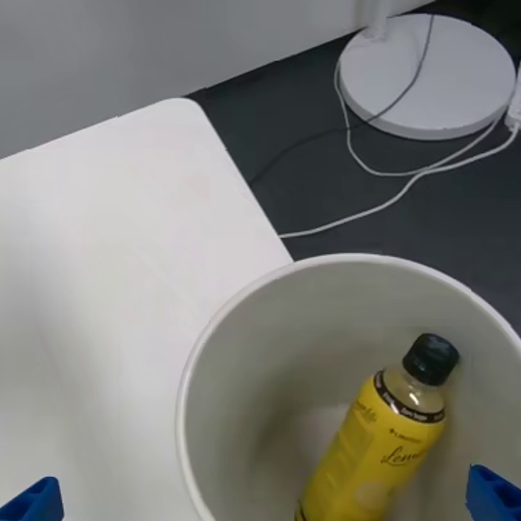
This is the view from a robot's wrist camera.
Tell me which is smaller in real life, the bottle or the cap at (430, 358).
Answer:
cap
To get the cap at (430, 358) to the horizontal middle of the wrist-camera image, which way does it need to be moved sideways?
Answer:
left
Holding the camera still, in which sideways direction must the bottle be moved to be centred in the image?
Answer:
left
